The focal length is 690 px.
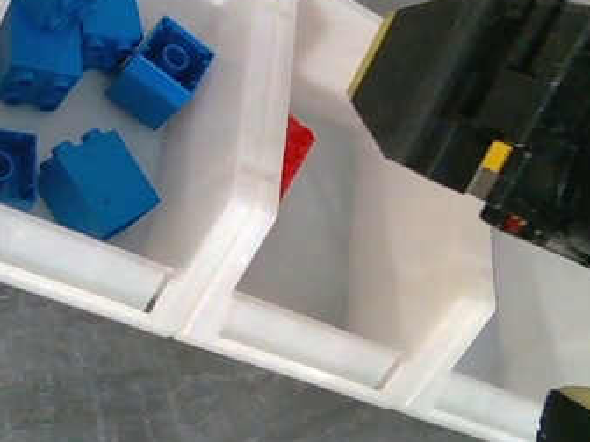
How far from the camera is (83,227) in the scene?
0.909 feet

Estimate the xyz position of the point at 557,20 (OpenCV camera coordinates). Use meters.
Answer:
(0.073, -0.057, 0.203)

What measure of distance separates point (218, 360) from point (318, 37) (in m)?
0.172

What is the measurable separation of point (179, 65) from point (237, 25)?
0.109ft

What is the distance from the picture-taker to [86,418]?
277 mm

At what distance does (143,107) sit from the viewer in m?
0.324

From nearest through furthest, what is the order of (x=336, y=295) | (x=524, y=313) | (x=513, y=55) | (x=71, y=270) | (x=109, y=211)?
(x=513, y=55) < (x=71, y=270) < (x=109, y=211) < (x=336, y=295) < (x=524, y=313)

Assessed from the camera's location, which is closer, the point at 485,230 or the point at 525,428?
the point at 485,230

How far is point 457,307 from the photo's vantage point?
32.4 cm

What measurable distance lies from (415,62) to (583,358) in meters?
0.244

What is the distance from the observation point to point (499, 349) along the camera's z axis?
446 mm

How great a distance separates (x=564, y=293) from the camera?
42.8 cm

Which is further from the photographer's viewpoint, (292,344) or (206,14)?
(206,14)

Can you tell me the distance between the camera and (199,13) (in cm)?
34.4

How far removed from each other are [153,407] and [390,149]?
6.07 inches

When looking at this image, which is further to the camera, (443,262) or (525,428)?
(525,428)

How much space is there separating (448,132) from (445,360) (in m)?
0.148

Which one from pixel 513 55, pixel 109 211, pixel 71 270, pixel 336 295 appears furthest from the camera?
pixel 336 295

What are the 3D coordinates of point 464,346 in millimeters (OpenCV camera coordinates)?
(75, 56, 334)

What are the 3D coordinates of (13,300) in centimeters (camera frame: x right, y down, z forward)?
(-11.6, 3.3, 27.3)

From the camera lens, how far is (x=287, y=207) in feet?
1.249

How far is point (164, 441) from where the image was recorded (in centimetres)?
29.5

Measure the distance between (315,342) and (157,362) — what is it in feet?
0.229
